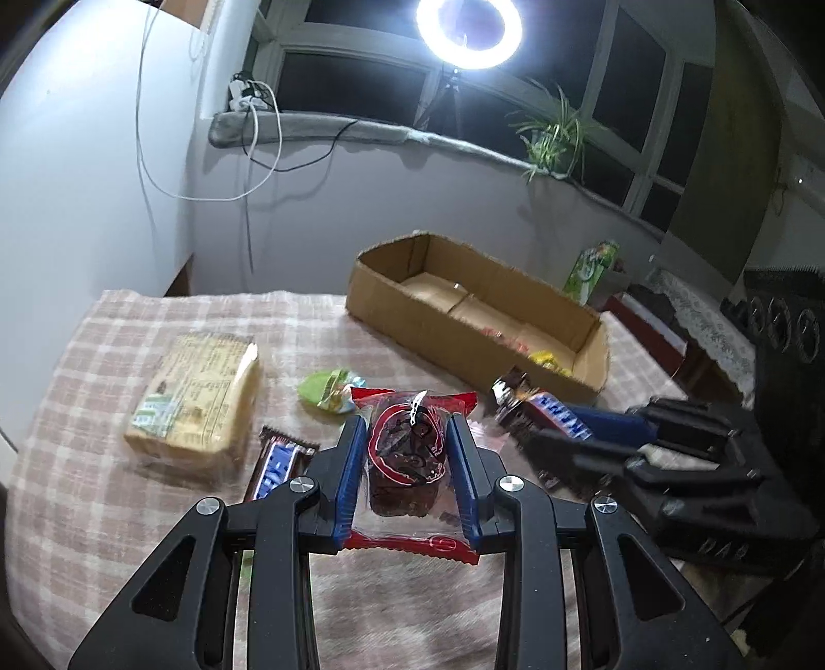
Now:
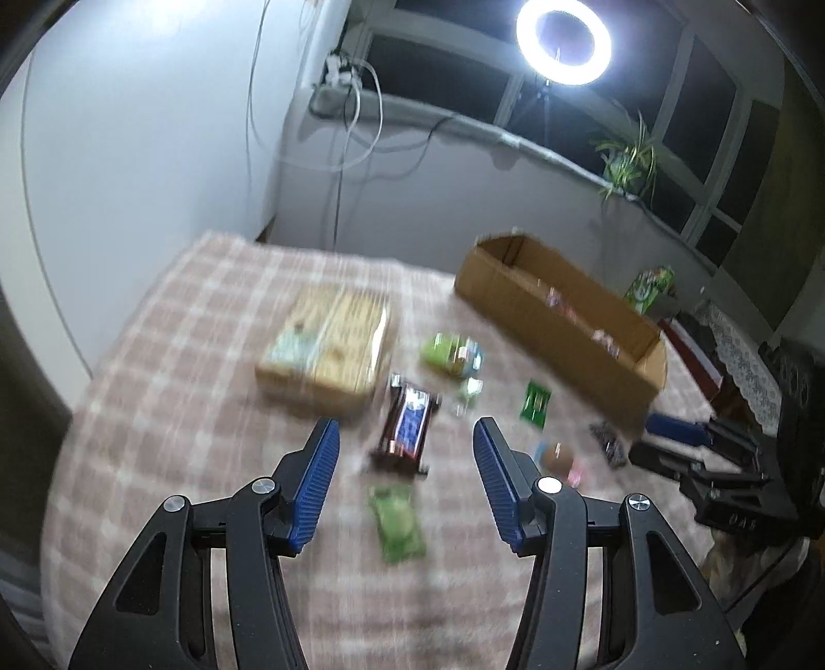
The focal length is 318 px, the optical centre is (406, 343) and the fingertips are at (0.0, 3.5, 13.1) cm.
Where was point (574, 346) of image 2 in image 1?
[483, 355]
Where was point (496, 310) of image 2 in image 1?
[392, 327]
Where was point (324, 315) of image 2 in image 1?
[184, 371]
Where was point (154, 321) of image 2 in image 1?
[57, 393]
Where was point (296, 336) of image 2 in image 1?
[159, 397]
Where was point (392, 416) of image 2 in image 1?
[254, 475]
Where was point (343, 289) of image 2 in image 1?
[208, 337]
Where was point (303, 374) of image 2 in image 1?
[161, 439]
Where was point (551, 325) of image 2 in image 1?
[454, 336]
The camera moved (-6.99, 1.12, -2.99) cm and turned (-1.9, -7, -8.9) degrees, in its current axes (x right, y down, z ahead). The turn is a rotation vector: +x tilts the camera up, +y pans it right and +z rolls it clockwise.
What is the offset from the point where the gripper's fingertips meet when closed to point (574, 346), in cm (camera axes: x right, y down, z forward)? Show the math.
Match in image 1: (483, 355)
Lens distortion: too large to triangulate
Depth ~ 27.5 cm
Right of the camera ~ 16.1 cm
Down from the camera ~ 0.3 cm
From the fingertips = (right, down, depth) - fingertips = (16.1, 0.3, 27.5) - (0.0, 3.5, 13.1) = (16.1, -3.2, 14.4) cm
Between the fingers? no
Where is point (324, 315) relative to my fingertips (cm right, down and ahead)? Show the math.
Match in image 1: (184, 371)
Lens distortion: too large to triangulate
Depth ~ 22.5 cm
Right of the camera ~ -6.0 cm
Down from the camera ~ -2.0 cm
From the fingertips = (right, down, depth) - fingertips = (-6.0, -2.0, 22.5) - (0.0, 3.5, 13.1) = (-6.0, -5.5, 9.4) cm
Between the fingers? no
